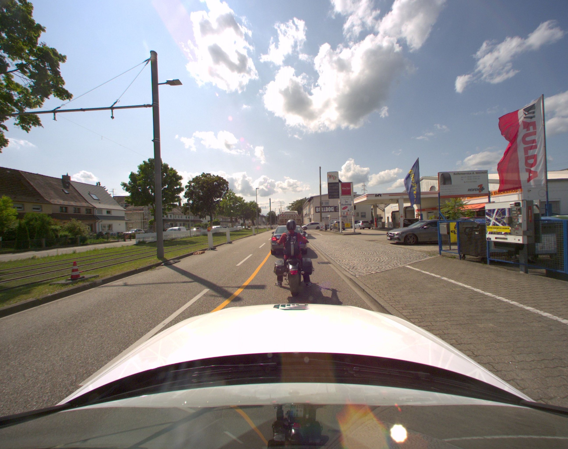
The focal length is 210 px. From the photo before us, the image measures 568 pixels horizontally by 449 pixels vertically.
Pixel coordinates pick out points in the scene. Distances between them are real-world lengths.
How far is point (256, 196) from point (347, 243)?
99.7 ft

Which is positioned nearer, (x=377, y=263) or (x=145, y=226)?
(x=377, y=263)

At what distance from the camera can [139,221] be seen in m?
48.3

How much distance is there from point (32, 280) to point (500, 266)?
14.7m

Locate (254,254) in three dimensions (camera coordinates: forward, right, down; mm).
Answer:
(10837, -1702, 1577)

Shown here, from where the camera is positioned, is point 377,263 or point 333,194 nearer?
point 377,263

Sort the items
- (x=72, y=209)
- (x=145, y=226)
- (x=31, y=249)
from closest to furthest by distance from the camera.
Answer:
1. (x=31, y=249)
2. (x=72, y=209)
3. (x=145, y=226)

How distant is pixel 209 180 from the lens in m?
40.1

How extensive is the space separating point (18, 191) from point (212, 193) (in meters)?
24.3

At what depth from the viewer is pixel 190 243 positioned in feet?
66.2

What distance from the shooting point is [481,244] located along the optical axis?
6.42m

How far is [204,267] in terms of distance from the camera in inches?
320

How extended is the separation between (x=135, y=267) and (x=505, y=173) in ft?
51.0

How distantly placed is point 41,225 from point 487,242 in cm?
3288

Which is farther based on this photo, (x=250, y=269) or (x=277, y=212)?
(x=277, y=212)

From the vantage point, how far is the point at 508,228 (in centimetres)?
537

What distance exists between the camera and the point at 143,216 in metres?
48.4

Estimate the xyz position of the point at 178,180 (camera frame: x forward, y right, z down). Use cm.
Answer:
(2572, -1326, -507)

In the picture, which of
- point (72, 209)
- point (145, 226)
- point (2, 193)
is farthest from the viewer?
point (145, 226)

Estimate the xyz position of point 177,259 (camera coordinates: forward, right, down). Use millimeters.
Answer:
(10657, -5529, 1787)

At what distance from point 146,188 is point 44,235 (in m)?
9.65

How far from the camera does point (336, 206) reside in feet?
162

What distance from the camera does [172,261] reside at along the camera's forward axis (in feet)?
31.9
